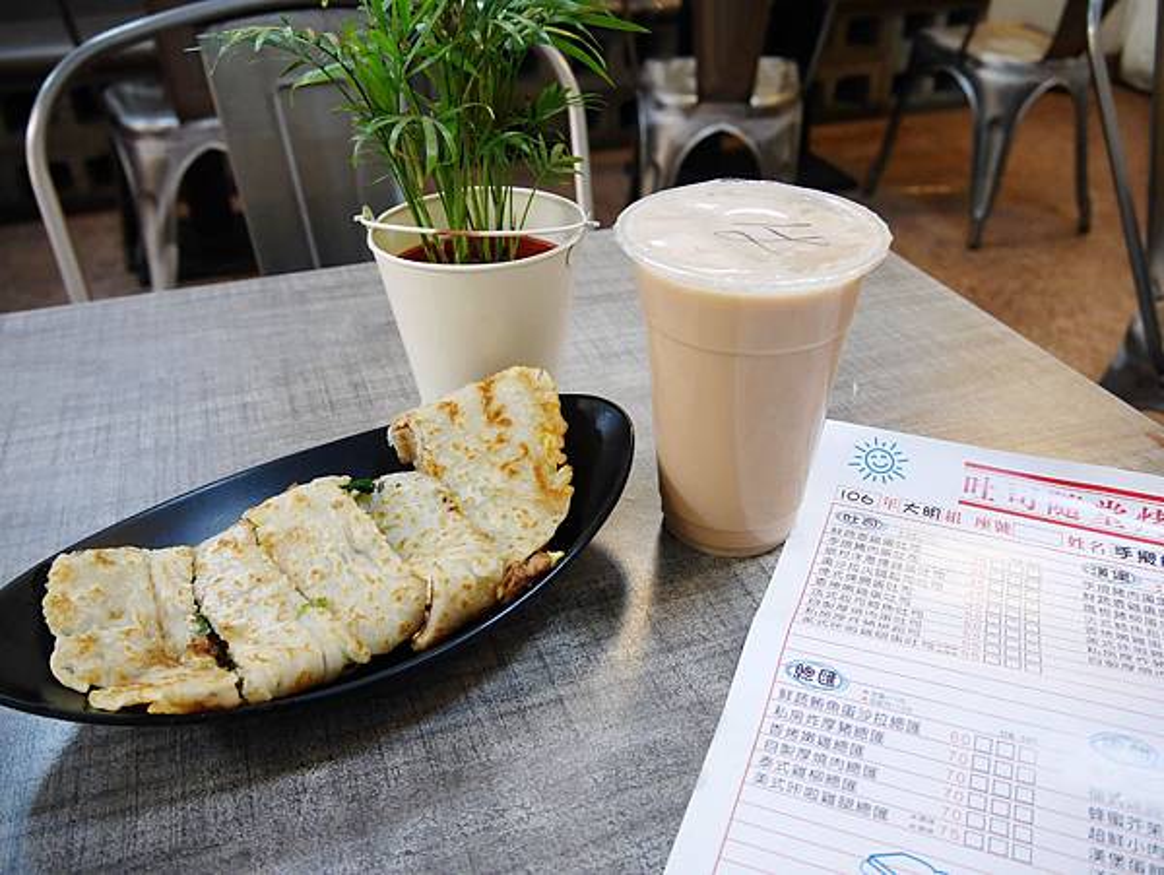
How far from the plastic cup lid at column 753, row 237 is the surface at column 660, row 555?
distance from the surface at column 660, row 555 to the plastic cup lid at column 753, row 237 is roughly 13.0 centimeters
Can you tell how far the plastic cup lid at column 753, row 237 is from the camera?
The distance from the camera to the plastic cup lid at column 753, row 237 is 49.2 centimeters.
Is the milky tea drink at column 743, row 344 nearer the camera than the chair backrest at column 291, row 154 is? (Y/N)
Y.
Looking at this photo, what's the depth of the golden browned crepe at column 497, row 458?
In camera coordinates, the golden browned crepe at column 497, row 458 has a depth of 51.5 centimeters.
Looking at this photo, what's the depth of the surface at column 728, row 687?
The camera sees the surface at column 728, row 687 at a depth of 47.7 centimeters.
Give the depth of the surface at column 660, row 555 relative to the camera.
The range from the camera to the surface at column 660, row 555 is 53.5 centimeters.
